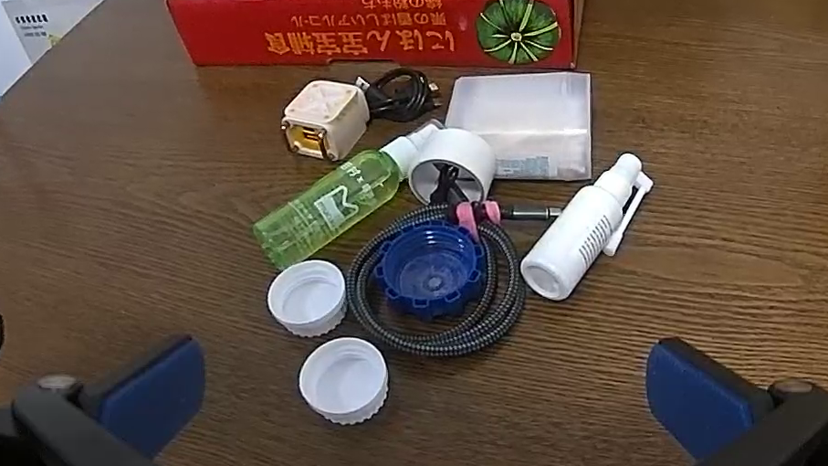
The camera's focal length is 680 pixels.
In the picture, is the red cardboard box near 372,39 further left or further right than the white spray bottle near 578,231?
[A] left [B] right
A
Tell me: is the white spray bottle near 578,231 closer to or farther from the camera than the red cardboard box near 372,39?
[A] farther [B] closer
B
The white spray bottle near 578,231: which way does the cream cube charger have to move to get there, right or left?
[A] left [B] right
B
Is the white spray bottle near 578,231 to the right of the blue cap near 432,277 or to the left of it, in the image?
[A] right [B] left
A
Compared with 10 centimeters, is the cream cube charger wider?
[A] No [B] Yes
A
In the picture, does the path from the cream cube charger to the white spray bottle near 578,231 go down or up?
[A] up [B] down
B
Where is the cream cube charger vertically in the frame compared to the red cardboard box near 372,39, up or down?
[A] down [B] up
A
In this photo, which way must the red cardboard box near 372,39 travel vertically to reach the green bottle near 331,208: up or down?
[A] down [B] up
A
